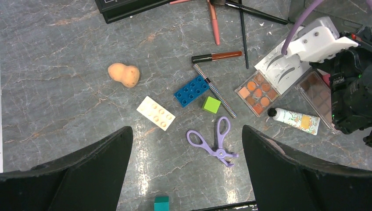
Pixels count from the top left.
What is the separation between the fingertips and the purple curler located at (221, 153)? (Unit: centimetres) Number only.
21.6
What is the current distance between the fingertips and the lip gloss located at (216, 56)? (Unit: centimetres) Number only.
25.0
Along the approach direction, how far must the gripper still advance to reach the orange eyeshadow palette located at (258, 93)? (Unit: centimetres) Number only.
17.5
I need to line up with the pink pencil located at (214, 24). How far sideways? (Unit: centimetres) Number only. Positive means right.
5.4
